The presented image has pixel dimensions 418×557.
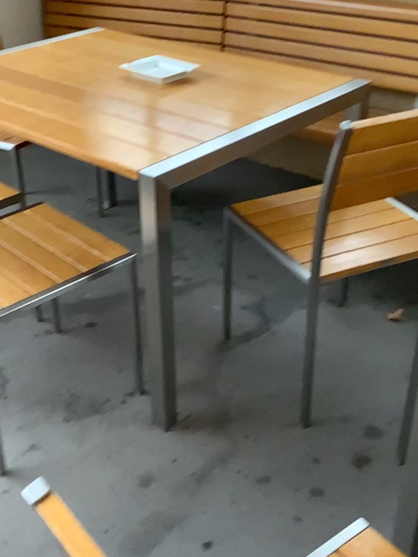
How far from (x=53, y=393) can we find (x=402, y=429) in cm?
95

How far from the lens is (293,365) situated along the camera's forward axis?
7.47ft

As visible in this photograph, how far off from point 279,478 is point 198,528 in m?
0.25

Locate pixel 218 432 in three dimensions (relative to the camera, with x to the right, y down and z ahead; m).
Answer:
(0.03, 0.41, 2.00)

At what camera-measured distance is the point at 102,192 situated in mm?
3187

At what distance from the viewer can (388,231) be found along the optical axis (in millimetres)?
1963

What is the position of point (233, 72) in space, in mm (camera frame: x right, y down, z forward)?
(74, -634, 2299)

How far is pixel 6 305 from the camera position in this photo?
1.69 m

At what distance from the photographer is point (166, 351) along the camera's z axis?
1.91m

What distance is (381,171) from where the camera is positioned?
1700 mm

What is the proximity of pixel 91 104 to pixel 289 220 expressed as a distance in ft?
2.11

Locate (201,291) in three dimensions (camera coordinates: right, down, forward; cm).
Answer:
(-3, 4, 261)

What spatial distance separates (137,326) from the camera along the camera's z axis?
2272mm

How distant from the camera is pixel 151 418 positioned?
6.60 ft

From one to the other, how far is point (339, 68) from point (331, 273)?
54.7 inches

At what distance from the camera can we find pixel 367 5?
2916 mm

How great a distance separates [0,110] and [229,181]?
4.68 feet
